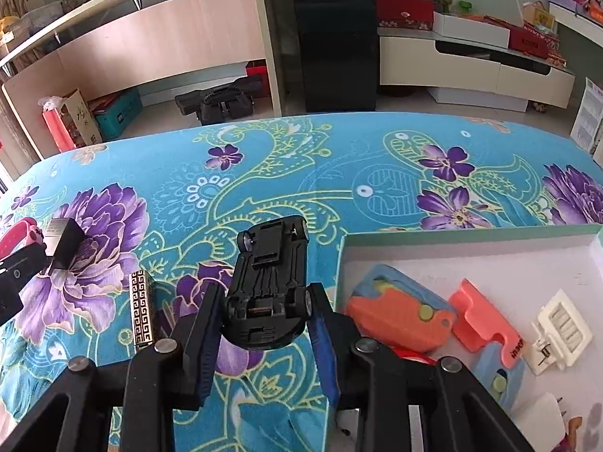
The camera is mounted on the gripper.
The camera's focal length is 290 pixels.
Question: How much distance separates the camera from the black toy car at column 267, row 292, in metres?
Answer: 0.117

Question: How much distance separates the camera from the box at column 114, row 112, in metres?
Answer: 1.363

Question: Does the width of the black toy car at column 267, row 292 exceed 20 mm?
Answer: yes

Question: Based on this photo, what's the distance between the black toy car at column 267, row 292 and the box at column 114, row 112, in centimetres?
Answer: 160.0

